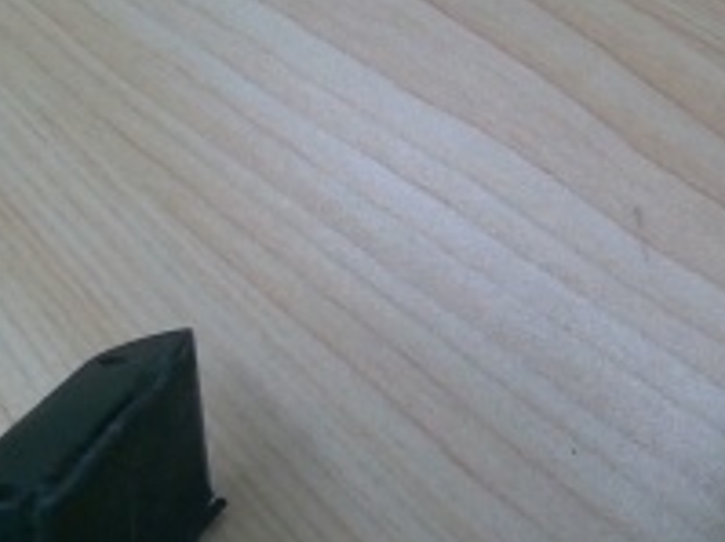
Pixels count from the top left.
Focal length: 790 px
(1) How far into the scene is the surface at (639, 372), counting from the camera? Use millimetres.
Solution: About 105 millimetres.
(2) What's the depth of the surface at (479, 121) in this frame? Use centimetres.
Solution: About 13.0 centimetres.
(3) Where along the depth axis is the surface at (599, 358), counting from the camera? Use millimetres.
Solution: About 107 millimetres.
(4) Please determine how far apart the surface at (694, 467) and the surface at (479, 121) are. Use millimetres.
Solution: About 64 millimetres.
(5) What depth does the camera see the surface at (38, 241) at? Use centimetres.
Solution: About 12.7 centimetres.
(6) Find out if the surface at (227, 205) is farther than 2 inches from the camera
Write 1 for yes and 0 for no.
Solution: 1
